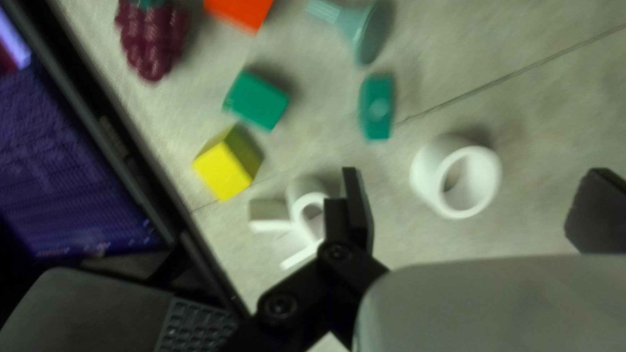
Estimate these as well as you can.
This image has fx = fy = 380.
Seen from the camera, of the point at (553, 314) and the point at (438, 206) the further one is the point at (438, 206).
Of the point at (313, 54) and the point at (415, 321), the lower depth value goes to the point at (415, 321).
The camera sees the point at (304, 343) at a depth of 10.1 cm.
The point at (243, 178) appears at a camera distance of 29.4 cm.
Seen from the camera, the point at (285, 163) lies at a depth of 33.4 cm.
